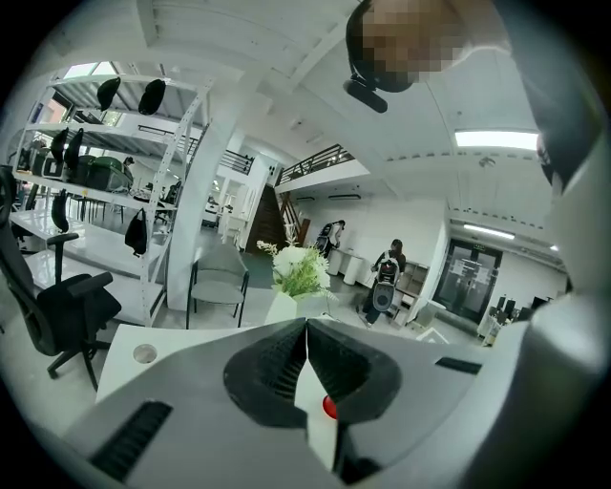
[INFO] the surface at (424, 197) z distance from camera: 2.5 metres
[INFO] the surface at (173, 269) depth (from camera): 1.1 metres
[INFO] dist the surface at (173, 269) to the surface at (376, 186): 4.0 metres
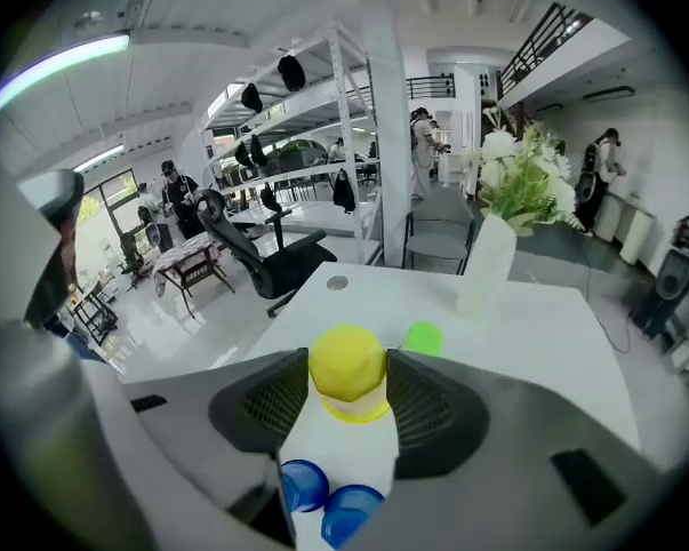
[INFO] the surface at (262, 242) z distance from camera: 2.4 metres
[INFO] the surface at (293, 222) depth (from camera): 1.5 metres
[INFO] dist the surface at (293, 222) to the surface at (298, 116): 0.8 metres
